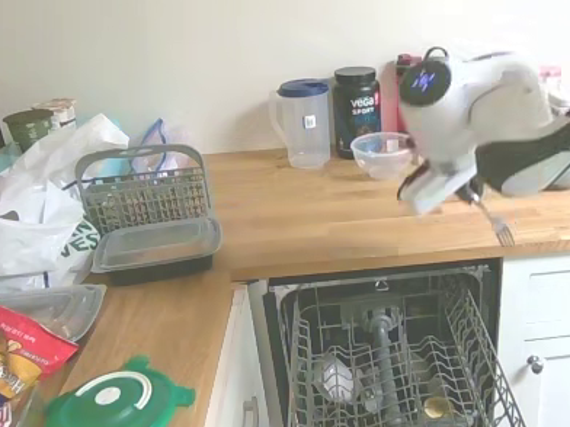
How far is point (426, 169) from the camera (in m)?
0.822
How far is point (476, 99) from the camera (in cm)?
70.4
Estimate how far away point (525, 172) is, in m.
0.652
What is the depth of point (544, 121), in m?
0.657
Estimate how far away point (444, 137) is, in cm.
71.8
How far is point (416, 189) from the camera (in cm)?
83.1
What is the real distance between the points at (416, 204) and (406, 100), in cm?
20.0
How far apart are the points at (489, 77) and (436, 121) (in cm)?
8.2
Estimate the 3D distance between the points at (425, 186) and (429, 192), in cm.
2.4
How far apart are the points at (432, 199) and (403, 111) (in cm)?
19.9
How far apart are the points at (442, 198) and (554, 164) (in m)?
0.251
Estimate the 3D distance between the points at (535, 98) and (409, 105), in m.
0.149
